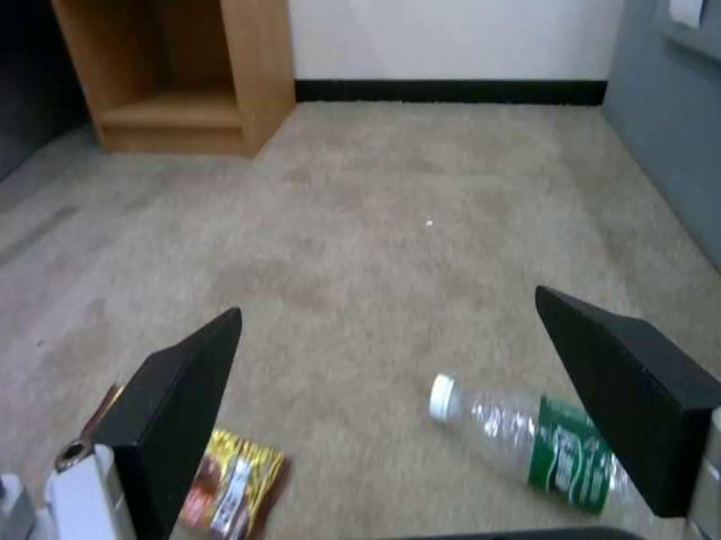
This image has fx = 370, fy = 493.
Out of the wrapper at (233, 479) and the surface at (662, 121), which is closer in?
It looks like the wrapper at (233, 479) is nearer.
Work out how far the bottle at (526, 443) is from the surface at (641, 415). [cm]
Around 25.1 centimeters.
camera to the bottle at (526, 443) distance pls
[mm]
About 307 millimeters from the camera.
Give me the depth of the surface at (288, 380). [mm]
It's roughly 411 millimeters from the lens.
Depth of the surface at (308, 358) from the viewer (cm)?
Roughly 43.2 centimeters.
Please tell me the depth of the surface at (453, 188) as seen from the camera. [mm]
About 686 millimeters from the camera.
